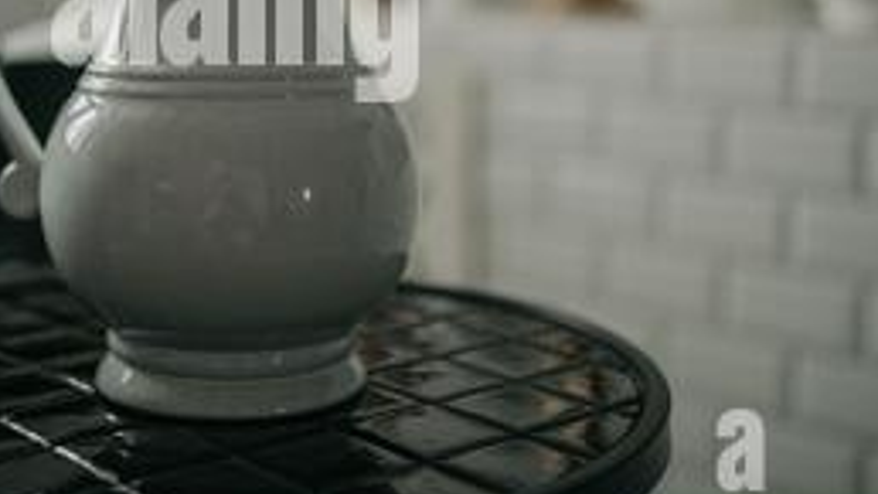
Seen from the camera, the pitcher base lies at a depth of 29in.
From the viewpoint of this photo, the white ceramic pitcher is 28in away.
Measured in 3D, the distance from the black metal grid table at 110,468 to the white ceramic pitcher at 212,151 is 5in.
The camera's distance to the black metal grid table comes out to 27in.
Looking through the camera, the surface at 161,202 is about 28in away.
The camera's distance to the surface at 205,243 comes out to 28in.
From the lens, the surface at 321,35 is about 29in away.
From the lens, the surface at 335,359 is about 30in away.
